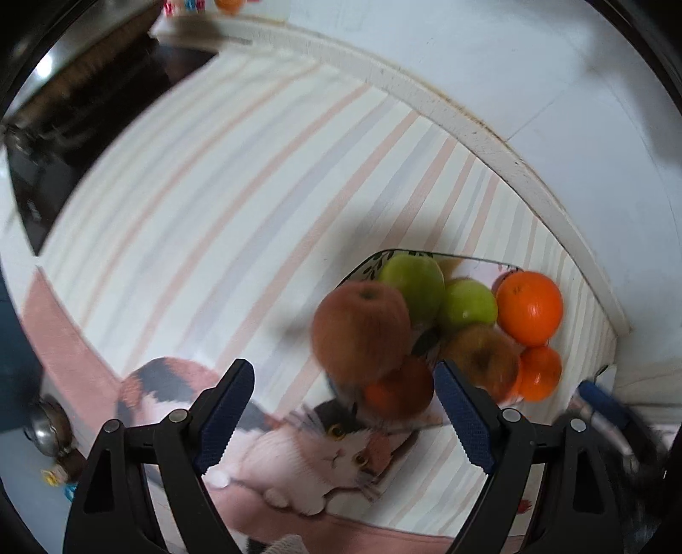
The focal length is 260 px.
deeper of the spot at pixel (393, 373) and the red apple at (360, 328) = spot at pixel (393, 373)
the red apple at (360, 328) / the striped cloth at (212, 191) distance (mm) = 201
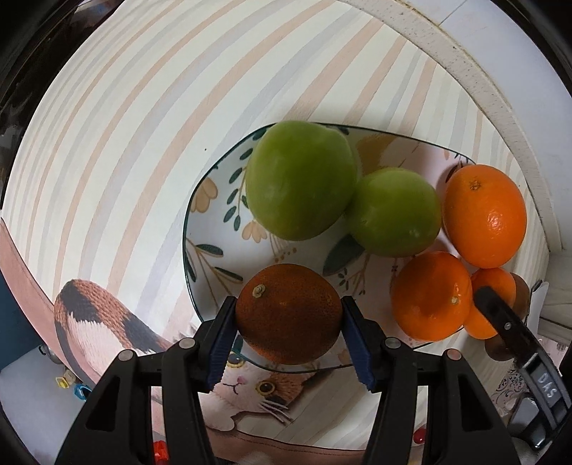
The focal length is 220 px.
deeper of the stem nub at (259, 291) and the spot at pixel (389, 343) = stem nub at (259, 291)
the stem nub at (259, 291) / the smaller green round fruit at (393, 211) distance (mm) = 76
